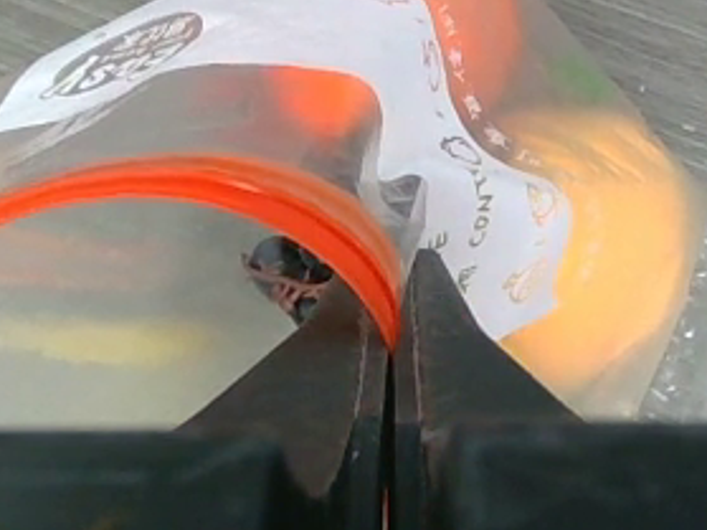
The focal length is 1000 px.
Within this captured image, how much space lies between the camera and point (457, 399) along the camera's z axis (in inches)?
3.52

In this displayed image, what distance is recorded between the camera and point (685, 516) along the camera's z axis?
34mm

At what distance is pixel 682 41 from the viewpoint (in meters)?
0.35

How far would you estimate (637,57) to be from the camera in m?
0.35

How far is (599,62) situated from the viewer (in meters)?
0.35

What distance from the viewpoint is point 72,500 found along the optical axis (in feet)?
0.12

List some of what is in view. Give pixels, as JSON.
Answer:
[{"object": "orange-red zipper strip", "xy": [64, 193]}]

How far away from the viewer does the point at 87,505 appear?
35 millimetres

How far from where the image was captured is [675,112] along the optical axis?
34.9cm
